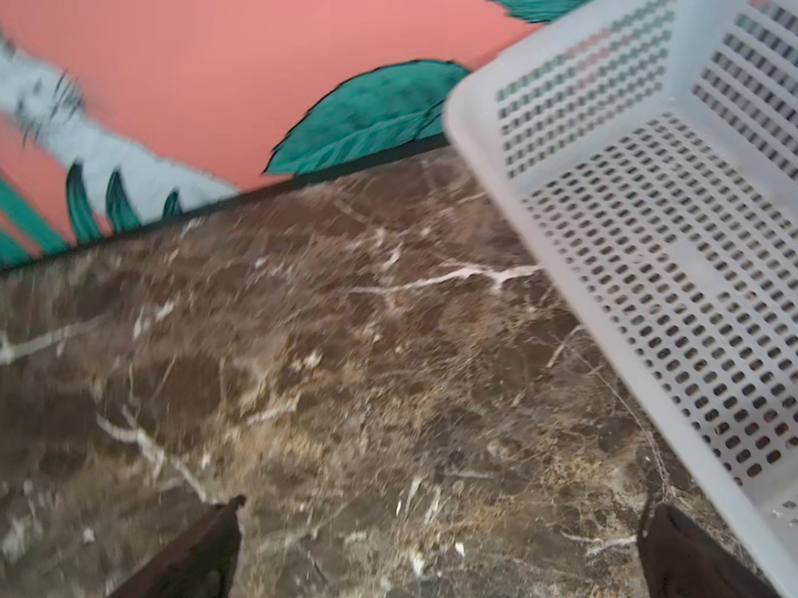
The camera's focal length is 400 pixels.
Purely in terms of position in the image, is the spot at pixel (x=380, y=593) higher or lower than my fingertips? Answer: The spot at pixel (x=380, y=593) is lower in the image.
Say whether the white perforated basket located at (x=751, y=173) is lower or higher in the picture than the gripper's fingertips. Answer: The white perforated basket located at (x=751, y=173) is higher in the picture.
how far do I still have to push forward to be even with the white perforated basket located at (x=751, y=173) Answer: 29.1 centimeters from the fingertips.
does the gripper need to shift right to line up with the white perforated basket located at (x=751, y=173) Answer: Yes.
